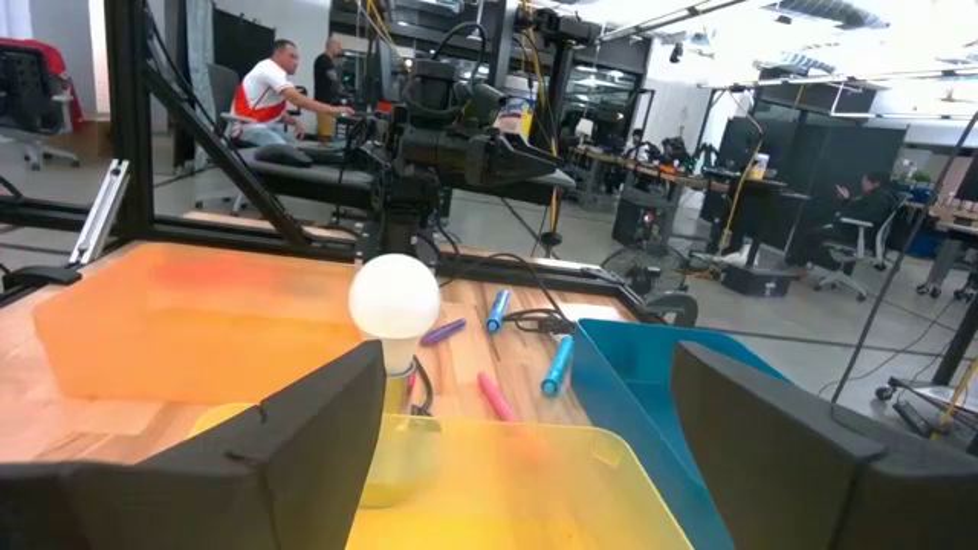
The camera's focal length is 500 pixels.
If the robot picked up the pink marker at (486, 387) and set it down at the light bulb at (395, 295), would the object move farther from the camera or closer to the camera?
closer
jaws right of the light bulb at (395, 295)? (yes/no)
yes
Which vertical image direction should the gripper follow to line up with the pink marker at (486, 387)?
down
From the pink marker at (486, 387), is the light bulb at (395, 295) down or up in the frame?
up
